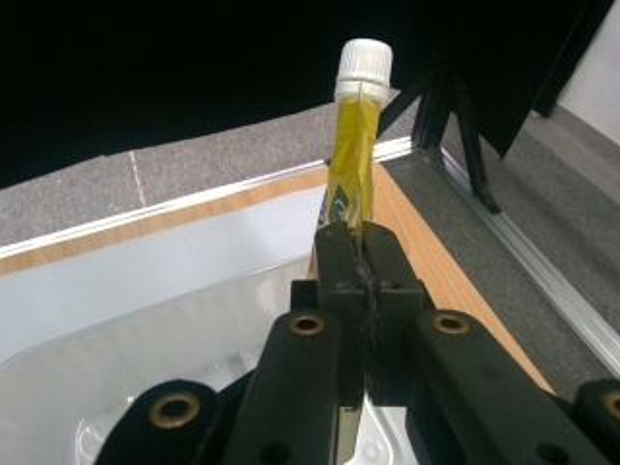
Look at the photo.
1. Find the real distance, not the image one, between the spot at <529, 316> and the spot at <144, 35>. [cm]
119.9 cm
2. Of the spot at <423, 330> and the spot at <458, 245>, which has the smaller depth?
The spot at <423, 330>
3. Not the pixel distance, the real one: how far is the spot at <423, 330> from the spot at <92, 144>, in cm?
132.3 cm
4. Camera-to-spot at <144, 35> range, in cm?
102.1 cm
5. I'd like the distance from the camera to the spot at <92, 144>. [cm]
119.6 cm
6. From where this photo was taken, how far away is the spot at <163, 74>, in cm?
111.8 cm
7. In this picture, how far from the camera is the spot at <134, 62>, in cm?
106.2 cm
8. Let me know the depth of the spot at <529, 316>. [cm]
108.2 cm
